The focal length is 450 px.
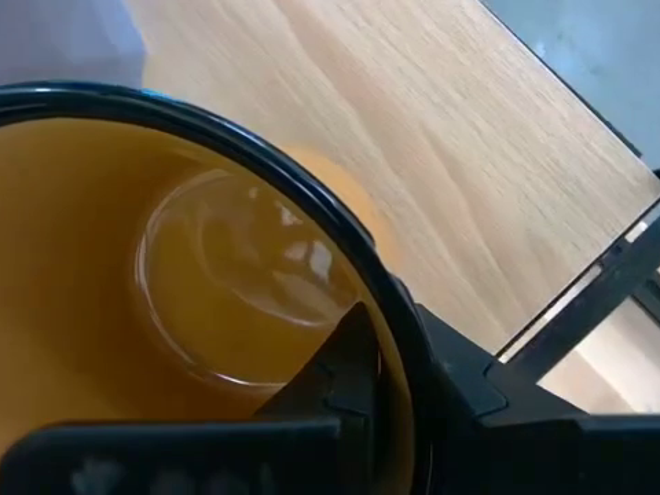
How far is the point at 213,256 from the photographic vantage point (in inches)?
6.44

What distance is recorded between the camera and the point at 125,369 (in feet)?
0.518

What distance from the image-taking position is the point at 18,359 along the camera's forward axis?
136mm

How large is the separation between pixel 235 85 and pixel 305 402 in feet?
0.522

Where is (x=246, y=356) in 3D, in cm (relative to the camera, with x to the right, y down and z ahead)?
(-3.1, 4.1, 16.9)

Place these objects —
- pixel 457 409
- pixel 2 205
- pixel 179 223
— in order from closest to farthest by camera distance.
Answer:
pixel 457 409 < pixel 2 205 < pixel 179 223

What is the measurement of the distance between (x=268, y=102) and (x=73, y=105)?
107 mm

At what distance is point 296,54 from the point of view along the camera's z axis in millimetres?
183

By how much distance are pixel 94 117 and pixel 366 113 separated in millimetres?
113

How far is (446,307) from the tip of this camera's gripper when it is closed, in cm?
7.0

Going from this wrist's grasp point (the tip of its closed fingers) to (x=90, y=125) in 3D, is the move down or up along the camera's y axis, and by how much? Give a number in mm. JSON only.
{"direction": "up", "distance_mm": 44}

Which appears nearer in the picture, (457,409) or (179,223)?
(457,409)

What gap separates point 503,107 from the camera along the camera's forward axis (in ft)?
0.551

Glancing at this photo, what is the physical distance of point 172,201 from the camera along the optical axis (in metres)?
0.159

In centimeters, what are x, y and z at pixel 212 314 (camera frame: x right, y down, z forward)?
(-4.3, 2.5, 16.7)

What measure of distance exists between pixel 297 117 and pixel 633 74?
102.7cm

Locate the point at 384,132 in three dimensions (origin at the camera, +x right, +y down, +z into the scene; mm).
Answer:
(22, -46, 177)

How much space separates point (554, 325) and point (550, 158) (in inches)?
2.65

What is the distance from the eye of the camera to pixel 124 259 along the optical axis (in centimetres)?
16.0

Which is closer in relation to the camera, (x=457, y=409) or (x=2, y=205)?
(x=457, y=409)

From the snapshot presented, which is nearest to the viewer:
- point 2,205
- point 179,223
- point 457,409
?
point 457,409

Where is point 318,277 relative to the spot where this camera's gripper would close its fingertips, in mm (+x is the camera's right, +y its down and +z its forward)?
(-21, -8, 50)

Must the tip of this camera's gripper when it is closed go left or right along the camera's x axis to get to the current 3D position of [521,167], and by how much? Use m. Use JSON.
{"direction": "right", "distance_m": 0.057}

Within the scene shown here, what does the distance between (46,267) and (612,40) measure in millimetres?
1129

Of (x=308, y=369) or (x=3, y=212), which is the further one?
(x=3, y=212)

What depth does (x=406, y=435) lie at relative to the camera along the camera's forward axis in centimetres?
8.2

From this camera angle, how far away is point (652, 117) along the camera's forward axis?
89.9 centimetres
